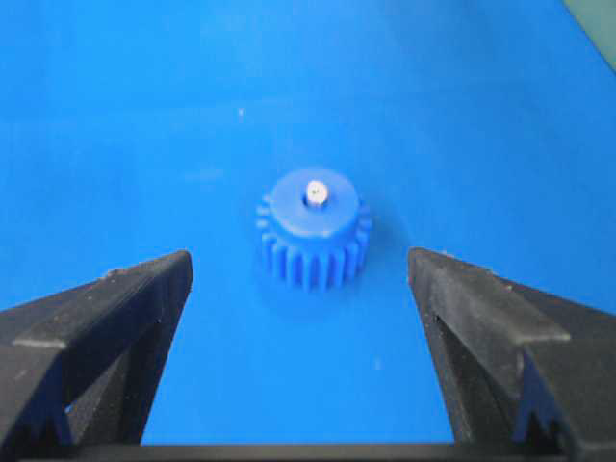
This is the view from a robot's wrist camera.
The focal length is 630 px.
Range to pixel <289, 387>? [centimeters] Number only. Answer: 32.0
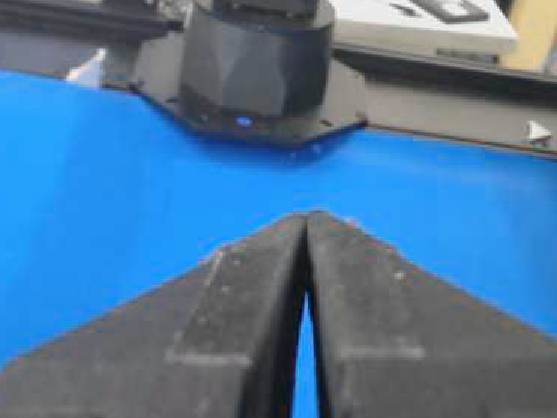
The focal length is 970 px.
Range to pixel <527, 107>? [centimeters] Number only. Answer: 94.5
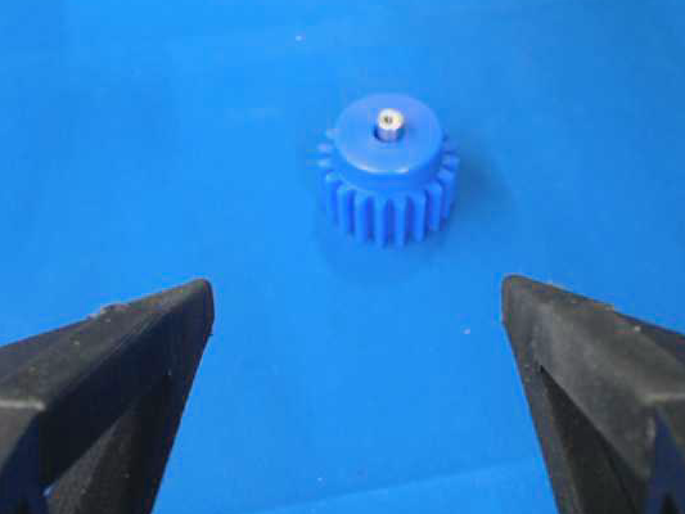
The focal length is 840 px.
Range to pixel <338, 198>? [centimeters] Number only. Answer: 37.4
